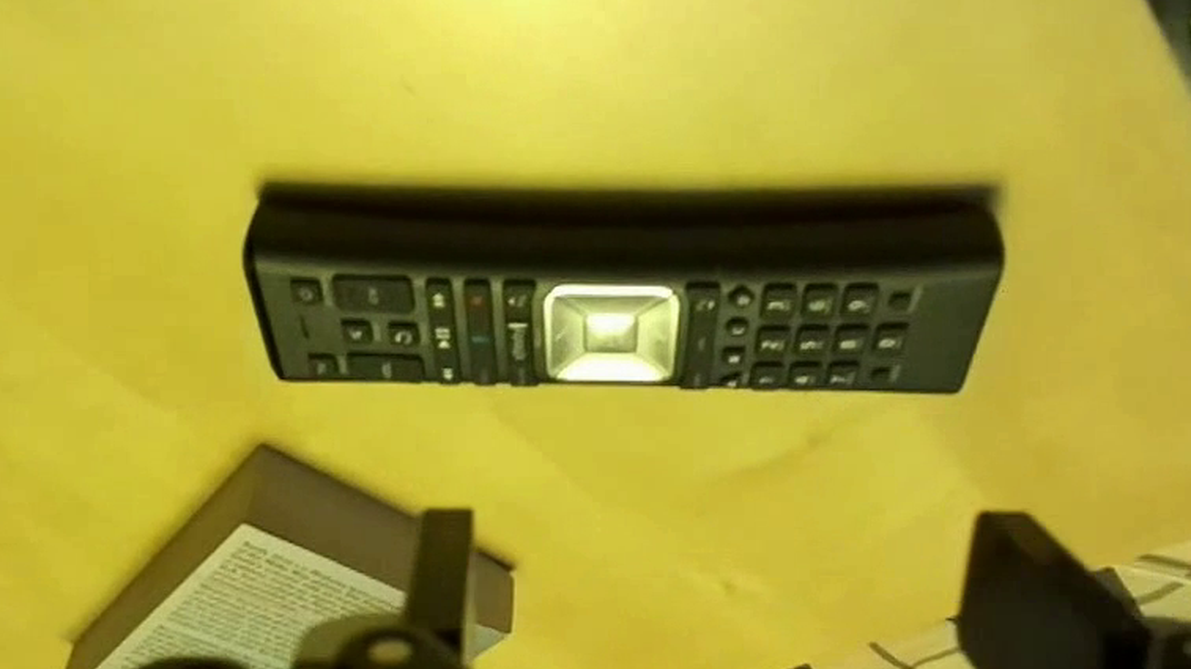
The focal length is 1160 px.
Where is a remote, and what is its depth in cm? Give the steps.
Location: (424, 287)
Edge pixels: (251, 289), (993, 293)
Span in the image = sqrt((993 - 251)^2 + (293 - 289)^2) = 742 px
True span: about 18.2 cm
Distance = focal length * true span / span in the image = 1160 * 18.2 / 742 = 28.5 cm
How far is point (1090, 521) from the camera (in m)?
0.371
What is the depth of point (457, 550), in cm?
14.6
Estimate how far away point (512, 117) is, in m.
0.276
